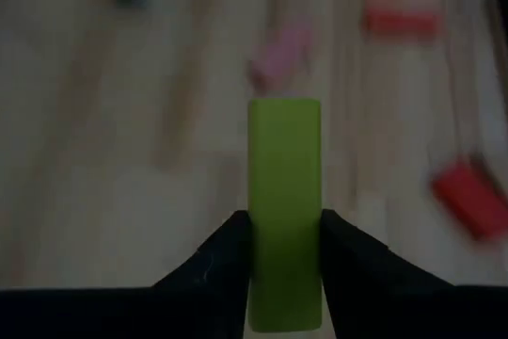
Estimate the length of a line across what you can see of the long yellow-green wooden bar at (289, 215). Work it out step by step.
Real span ≈ 2.4 cm
Edges: (249, 215), (320, 215)
Span in the image = 320 - 249 = 71 px
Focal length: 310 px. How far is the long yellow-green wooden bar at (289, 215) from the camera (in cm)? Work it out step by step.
Depth = focal length × real span / span in the image = 310 × 2.4 / 71 = 10.5 cm
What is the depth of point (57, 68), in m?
0.266
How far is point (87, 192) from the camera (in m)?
0.229
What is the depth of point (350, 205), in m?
0.242
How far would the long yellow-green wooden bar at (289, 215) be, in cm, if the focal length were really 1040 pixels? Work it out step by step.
Depth = focal length × real span / span in the image = 1040 × 2.4 / 71 = 35.2 cm
